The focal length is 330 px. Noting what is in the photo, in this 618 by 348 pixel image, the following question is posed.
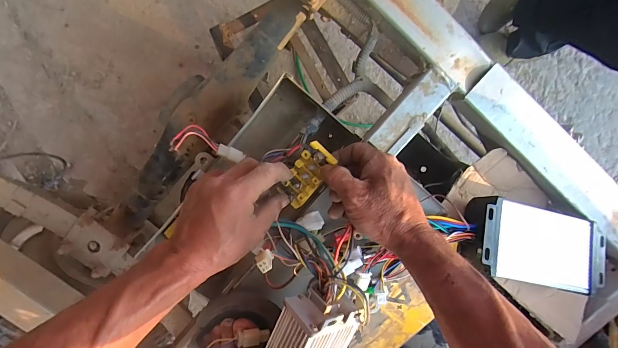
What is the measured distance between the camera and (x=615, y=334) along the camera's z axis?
0.453 m

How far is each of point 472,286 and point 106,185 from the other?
956mm

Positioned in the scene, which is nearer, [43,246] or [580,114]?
[43,246]

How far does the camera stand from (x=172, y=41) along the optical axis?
0.944 m

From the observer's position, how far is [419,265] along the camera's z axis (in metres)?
0.288

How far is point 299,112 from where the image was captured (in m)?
0.475

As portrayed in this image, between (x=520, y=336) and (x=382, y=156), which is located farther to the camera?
(x=382, y=156)

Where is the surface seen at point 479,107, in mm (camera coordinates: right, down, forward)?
(200, -79, 383)

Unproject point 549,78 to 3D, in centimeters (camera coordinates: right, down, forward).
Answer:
(82.2, -32.6, 111.0)

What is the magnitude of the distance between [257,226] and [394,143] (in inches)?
7.48

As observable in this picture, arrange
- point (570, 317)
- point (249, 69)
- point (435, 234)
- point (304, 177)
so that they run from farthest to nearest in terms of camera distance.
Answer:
1. point (249, 69)
2. point (570, 317)
3. point (304, 177)
4. point (435, 234)

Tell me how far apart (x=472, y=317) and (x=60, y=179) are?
3.381 ft

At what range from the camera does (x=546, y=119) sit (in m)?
0.385

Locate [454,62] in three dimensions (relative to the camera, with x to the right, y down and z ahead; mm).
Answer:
(168, -128, 375)

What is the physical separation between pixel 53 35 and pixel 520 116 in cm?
114.8

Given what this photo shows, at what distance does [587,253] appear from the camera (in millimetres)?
400

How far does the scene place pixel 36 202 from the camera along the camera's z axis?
56.7cm

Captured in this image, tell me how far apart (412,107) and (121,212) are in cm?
57.8

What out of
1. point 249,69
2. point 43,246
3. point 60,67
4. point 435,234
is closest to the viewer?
point 435,234

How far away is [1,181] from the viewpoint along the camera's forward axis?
0.539 meters

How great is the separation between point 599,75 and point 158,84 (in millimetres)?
1466

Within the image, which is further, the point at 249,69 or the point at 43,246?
the point at 43,246

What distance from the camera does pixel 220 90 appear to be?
22.59 inches
